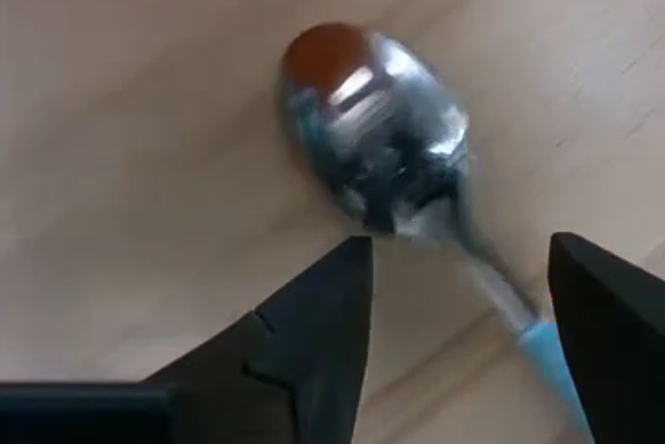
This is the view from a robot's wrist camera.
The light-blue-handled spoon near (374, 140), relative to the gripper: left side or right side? left
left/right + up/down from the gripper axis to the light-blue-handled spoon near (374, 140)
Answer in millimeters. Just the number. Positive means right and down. [-18, -22]
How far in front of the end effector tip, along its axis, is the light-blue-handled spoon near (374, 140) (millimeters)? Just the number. 7
